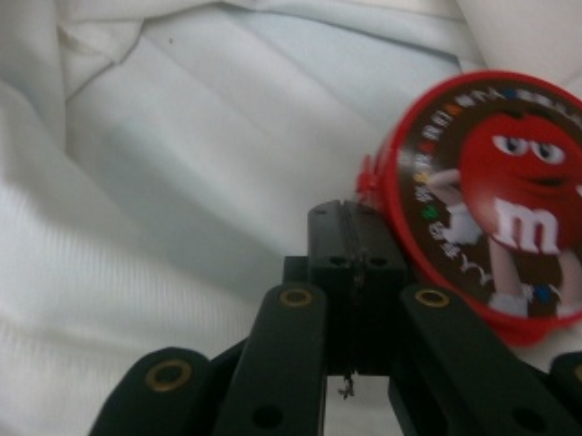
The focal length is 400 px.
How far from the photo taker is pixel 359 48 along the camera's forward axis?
0.184 meters

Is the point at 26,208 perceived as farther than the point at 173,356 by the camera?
Yes

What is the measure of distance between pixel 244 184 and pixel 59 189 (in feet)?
0.223

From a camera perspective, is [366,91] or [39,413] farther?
[366,91]

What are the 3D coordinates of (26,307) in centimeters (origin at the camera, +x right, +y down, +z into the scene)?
(-5.6, 1.9, 8.4)

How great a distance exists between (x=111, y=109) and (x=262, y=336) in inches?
5.65

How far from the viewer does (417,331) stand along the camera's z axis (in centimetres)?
6.4

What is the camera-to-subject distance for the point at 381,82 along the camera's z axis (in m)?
0.181

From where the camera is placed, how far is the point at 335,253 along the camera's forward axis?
82 mm

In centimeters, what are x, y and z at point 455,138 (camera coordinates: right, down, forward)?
(4.5, -2.2, 10.7)

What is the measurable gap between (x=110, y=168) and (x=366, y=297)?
128 millimetres

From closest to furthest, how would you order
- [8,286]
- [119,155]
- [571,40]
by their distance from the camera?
[8,286] → [571,40] → [119,155]

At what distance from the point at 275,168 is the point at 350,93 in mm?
50

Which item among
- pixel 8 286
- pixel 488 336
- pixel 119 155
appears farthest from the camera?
pixel 119 155

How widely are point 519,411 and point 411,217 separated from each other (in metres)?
0.056

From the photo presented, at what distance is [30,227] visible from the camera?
0.081 meters

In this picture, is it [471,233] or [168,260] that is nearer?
[471,233]

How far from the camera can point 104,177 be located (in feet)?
0.530

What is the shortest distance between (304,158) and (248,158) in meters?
0.024

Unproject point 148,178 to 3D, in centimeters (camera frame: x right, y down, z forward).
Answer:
(-5.8, -1.6, 16.3)

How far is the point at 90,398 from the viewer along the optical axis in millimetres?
92

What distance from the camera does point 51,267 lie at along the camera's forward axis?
0.083 m

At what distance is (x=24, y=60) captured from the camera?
0.143 m
